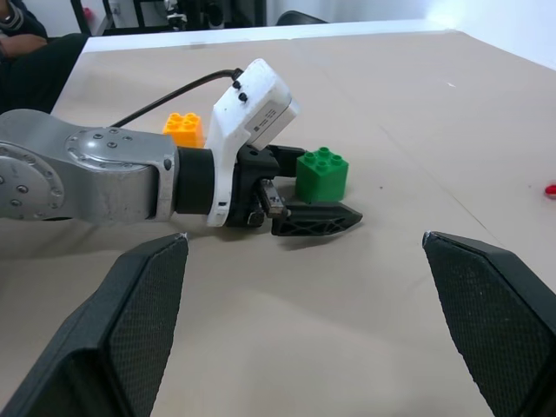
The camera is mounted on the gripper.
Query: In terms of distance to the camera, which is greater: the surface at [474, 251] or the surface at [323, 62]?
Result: The surface at [323, 62]
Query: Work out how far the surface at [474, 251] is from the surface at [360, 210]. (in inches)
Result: 8.1 inches
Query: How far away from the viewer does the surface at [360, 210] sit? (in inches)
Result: 11.2 inches
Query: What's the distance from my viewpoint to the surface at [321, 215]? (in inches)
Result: 9.5 inches
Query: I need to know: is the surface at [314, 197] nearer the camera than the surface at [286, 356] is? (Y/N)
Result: N
